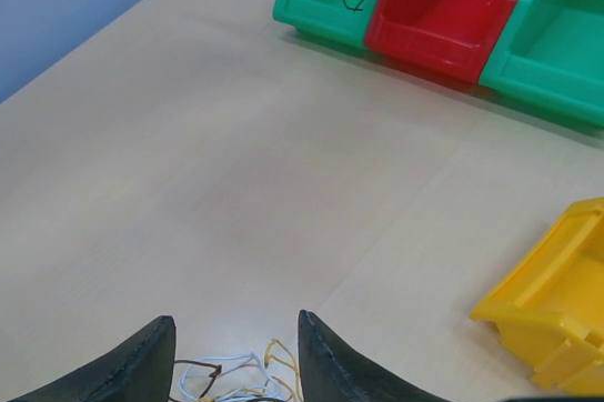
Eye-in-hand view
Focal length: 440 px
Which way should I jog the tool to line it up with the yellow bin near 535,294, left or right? Right, as far as I can tell.
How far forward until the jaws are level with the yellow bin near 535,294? Close to 8.0 cm.
